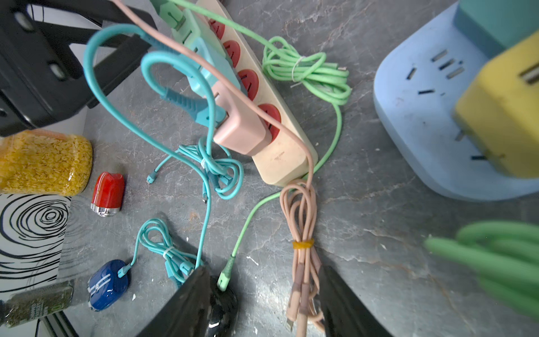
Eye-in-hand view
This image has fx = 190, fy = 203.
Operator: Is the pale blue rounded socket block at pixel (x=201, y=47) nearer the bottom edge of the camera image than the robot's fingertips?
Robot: No
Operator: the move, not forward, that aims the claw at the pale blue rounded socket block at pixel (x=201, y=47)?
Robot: 0.049 m left, then 0.100 m up
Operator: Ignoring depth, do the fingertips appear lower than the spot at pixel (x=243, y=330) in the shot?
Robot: No
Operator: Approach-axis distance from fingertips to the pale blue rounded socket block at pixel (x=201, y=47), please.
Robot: Approximately 0.106 m
